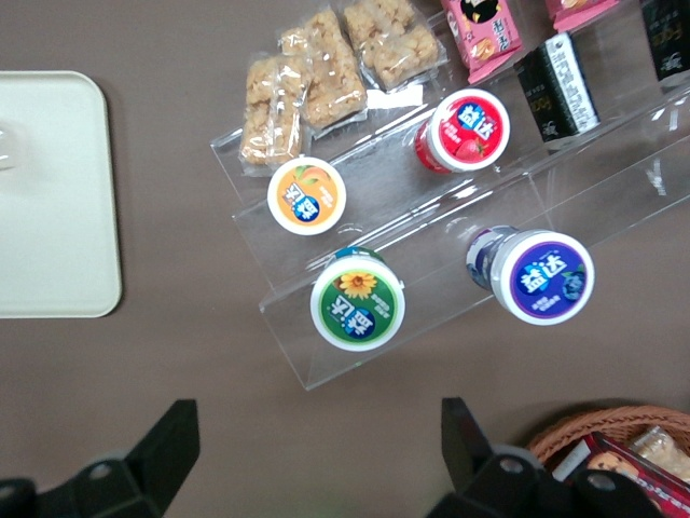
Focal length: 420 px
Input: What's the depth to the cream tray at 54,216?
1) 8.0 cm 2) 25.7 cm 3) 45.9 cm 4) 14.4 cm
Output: 3
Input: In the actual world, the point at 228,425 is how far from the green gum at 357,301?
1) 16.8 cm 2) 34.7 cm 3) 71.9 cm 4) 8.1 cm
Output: 2
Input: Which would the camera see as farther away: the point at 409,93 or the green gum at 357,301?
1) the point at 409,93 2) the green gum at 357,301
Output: 1
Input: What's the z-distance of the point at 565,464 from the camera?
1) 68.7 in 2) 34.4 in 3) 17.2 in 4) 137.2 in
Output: 3
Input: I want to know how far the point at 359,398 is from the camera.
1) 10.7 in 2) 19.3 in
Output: 2
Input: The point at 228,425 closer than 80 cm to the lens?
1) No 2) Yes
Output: 2
